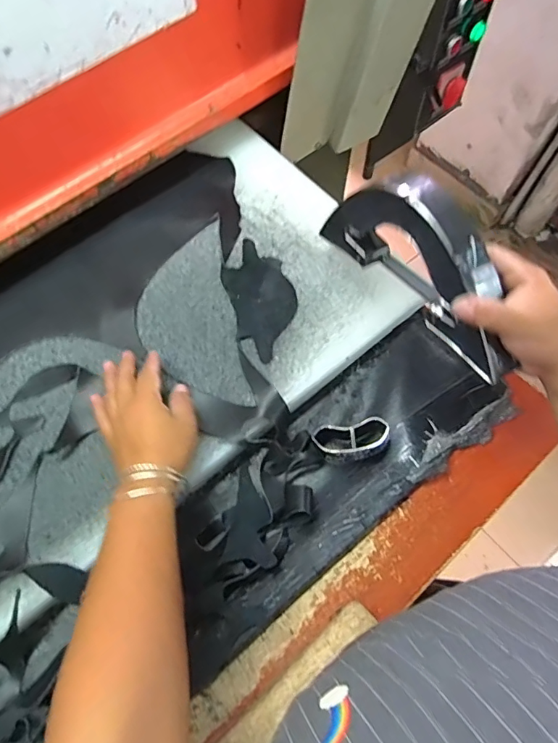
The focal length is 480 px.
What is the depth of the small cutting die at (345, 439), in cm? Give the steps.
Edges: (313, 442), (390, 427)
Physical size ≈ 8.3 cm
Size in pixels = √((390 - 313)² + (442 - 427)²) = 78 px
Distance = focal length × physical size / size in pixels = 480 × 8.3 / 78 = 51.1 cm
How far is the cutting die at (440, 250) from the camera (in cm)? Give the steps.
Edges: (337, 208), (514, 365)
Physical size ≈ 21.6 cm
Size in pixels = √((514 - 337)² + (365 - 208)²) = 237 px
Distance = focal length × physical size / size in pixels = 480 × 21.6 / 237 = 43.7 cm
